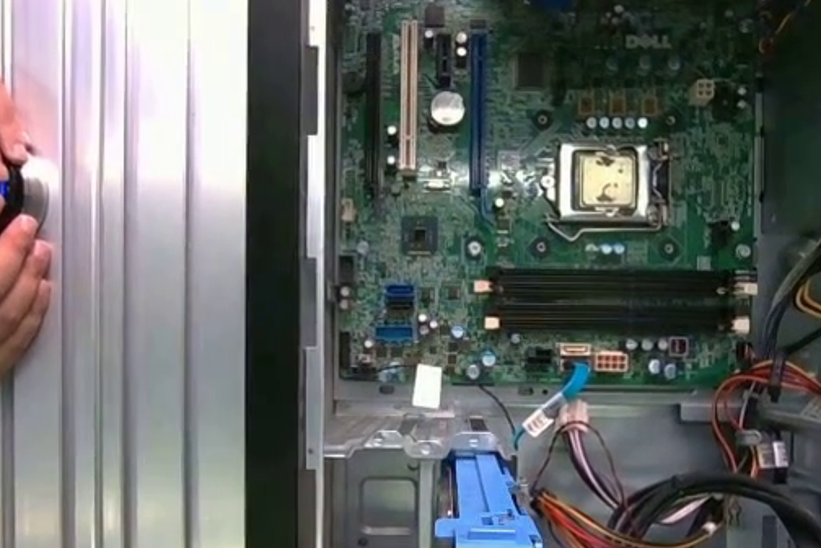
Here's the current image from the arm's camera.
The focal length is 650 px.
For my lab report, what is the width of the green motherboard?
24.5 cm

For this image, determine the depth of the green motherboard.
38.1 cm

